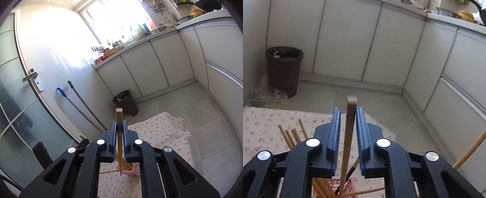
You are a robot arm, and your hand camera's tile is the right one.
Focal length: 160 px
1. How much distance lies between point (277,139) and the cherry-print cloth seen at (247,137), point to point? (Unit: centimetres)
Estimated: 9.6cm.
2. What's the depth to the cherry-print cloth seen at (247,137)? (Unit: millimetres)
Somewhere near 360mm.
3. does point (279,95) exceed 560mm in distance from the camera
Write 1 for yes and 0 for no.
1
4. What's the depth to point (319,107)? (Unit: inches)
39.6in.
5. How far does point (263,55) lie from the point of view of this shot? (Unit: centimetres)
About 94.0cm.
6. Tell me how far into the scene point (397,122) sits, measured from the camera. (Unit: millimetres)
Maybe 1103mm.
